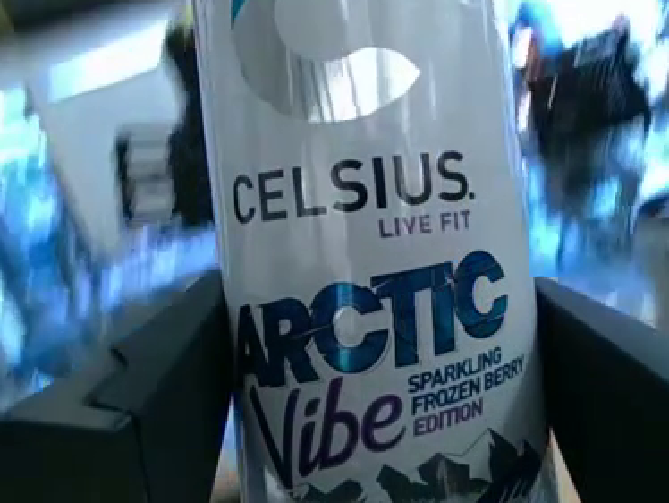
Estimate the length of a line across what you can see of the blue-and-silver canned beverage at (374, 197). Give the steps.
True size ≈ 4.7 cm
Endpoints: (217, 213), (522, 183)
Apparent size = √((522 − 217)² + (213 − 183)²) = 306 px
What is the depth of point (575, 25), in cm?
277.0
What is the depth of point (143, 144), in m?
0.336
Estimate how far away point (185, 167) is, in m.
0.330
